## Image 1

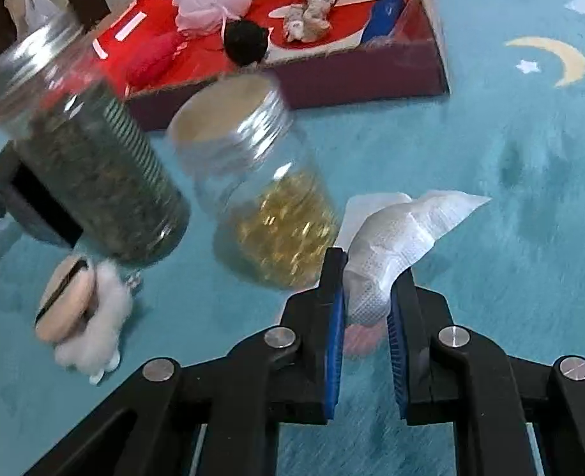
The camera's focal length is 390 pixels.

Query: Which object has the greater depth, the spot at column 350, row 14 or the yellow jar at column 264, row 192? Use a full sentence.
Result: Comparing how far the spot at column 350, row 14 and the yellow jar at column 264, row 192 are from the camera, the farther is the spot at column 350, row 14.
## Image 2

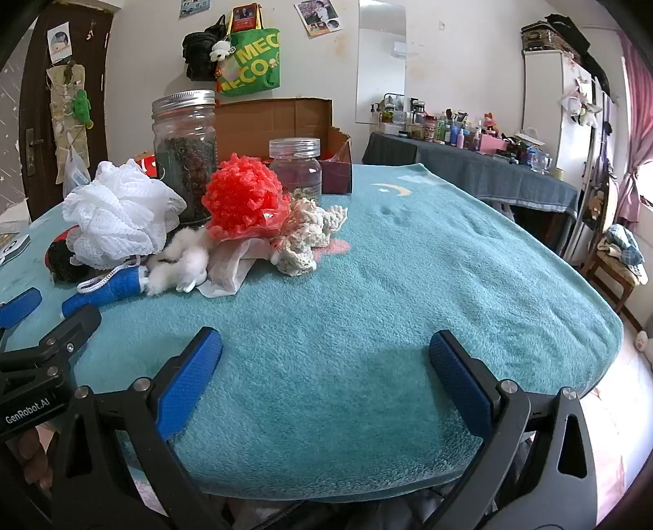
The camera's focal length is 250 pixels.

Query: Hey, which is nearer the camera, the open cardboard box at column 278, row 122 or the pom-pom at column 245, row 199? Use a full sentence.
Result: Of the open cardboard box at column 278, row 122 and the pom-pom at column 245, row 199, the camera is closer to the pom-pom.
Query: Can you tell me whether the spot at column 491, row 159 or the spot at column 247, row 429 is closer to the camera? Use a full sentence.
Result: From the camera's viewpoint, the closer of the spot at column 491, row 159 and the spot at column 247, row 429 is the spot at column 247, row 429.
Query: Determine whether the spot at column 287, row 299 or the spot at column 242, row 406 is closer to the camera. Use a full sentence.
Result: Comparing the spot at column 287, row 299 with the spot at column 242, row 406, the nearer to the camera is the spot at column 242, row 406.
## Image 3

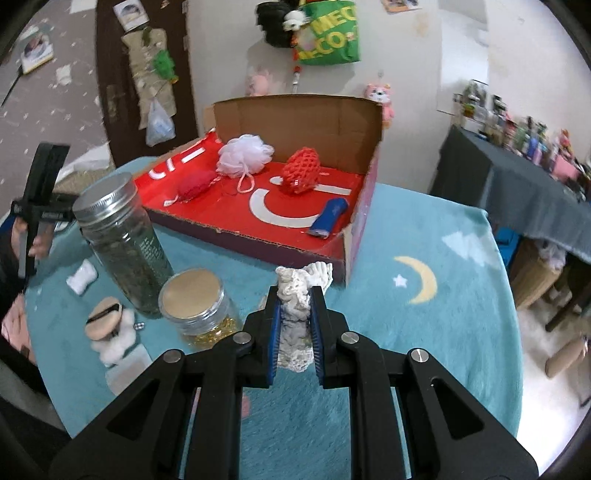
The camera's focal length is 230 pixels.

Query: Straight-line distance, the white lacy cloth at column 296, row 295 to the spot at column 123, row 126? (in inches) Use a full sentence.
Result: The direct distance between the white lacy cloth at column 296, row 295 and the spot at column 123, row 126 works out to 63.9in.
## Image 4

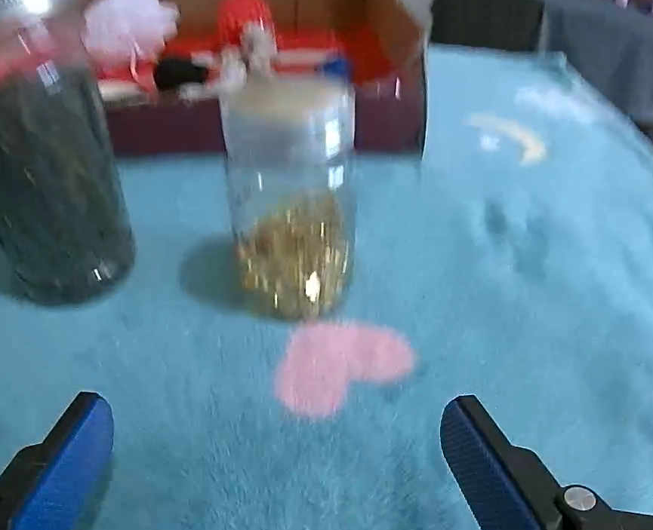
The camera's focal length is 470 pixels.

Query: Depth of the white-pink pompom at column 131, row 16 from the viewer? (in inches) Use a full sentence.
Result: From the lens, the white-pink pompom at column 131, row 16 is about 13.1in away.
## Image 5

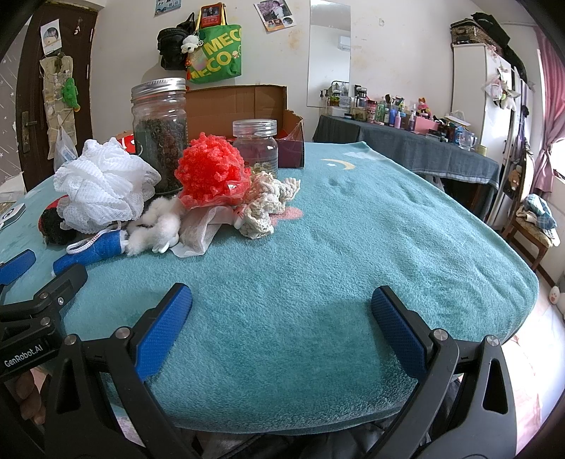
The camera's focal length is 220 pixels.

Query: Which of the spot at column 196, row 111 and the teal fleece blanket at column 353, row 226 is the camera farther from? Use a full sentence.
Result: Of the spot at column 196, row 111 and the teal fleece blanket at column 353, row 226, the camera is farther from the spot at column 196, row 111.
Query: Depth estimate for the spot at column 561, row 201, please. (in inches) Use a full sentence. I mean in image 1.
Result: In camera coordinates, the spot at column 561, row 201 has a depth of 5.4in.
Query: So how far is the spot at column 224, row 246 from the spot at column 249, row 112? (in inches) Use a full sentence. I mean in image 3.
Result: The segment joining the spot at column 224, row 246 and the spot at column 249, row 112 has a length of 11.9in.
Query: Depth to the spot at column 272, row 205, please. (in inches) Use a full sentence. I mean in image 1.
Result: The camera's distance to the spot at column 272, row 205 comes out to 5.2in.
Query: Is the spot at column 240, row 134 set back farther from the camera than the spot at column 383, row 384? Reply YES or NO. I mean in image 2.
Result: YES
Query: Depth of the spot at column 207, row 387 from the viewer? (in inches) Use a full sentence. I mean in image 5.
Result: From the look of it, the spot at column 207, row 387 is 2.6in from the camera.
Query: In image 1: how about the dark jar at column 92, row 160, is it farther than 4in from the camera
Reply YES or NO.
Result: YES
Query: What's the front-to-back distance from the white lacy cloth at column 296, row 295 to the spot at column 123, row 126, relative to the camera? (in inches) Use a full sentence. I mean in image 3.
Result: The spot at column 123, row 126 is more remote from the camera than the white lacy cloth at column 296, row 295 by 37.0in.
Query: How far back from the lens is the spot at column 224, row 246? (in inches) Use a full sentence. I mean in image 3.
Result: The spot at column 224, row 246 has a depth from the camera of 9.9in.
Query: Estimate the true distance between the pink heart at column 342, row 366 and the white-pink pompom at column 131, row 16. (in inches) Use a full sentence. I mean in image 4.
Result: The real-world distance between the pink heart at column 342, row 366 and the white-pink pompom at column 131, row 16 is approximately 13.7in.
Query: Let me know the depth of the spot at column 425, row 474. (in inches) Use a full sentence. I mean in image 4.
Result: Measured from the camera, the spot at column 425, row 474 is 5.0in away.
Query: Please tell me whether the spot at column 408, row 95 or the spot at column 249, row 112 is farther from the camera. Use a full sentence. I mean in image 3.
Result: Checking the spot at column 408, row 95 against the spot at column 249, row 112, the farther from the camera turns out to be the spot at column 408, row 95.
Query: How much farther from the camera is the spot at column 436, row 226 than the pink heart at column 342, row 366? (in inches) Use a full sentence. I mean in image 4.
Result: The camera's distance to the spot at column 436, row 226 is greater than its distance to the pink heart at column 342, row 366 by 2.3in.
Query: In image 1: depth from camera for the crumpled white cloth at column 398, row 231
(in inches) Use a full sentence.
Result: The z-distance from the camera to the crumpled white cloth at column 398, row 231 is 4.6in.
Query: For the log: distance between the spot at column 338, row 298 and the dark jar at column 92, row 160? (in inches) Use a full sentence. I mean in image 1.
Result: distance from the spot at column 338, row 298 to the dark jar at column 92, row 160 is roughly 5.0in
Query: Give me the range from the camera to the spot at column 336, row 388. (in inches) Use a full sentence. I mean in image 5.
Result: The camera sees the spot at column 336, row 388 at a depth of 2.7in.
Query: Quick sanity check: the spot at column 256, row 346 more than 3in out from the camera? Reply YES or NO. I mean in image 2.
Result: YES
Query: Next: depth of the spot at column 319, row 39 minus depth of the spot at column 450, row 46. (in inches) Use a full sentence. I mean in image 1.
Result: The front-to-back separation from the spot at column 450, row 46 back to the spot at column 319, row 39 is 2.1in.
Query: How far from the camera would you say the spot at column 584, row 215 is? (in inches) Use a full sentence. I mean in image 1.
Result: The camera's distance to the spot at column 584, row 215 comes out to 5.1in.
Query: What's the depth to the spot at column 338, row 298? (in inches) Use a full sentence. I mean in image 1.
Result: The spot at column 338, row 298 appears at a camera distance of 3.7in.
